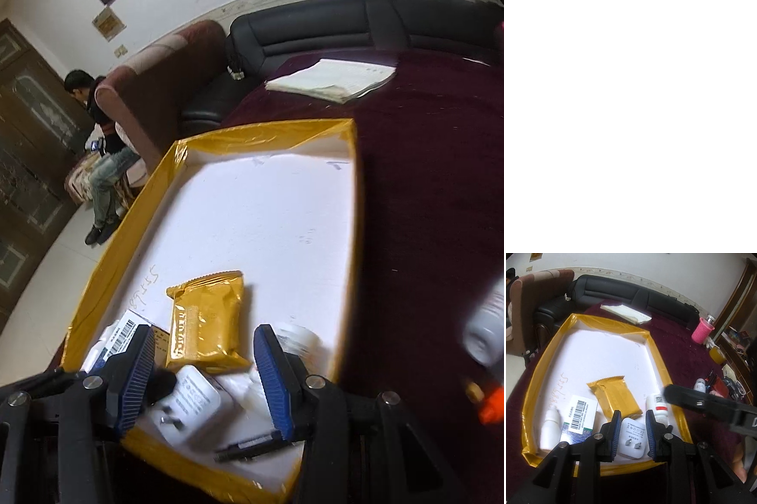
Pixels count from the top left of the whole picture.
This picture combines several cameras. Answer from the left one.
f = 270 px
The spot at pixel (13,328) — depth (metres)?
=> The camera sees the spot at pixel (13,328) at a depth of 1.72 metres.
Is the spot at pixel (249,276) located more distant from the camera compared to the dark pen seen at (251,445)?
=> yes
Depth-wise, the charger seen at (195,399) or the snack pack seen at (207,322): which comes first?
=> Of the charger seen at (195,399) and the snack pack seen at (207,322), the lower depth value goes to the charger.
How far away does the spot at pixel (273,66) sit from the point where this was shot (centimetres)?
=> From where the picture was taken, the spot at pixel (273,66) is about 116 centimetres away.
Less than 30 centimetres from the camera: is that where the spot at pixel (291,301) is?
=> yes
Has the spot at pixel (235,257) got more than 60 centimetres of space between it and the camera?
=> no
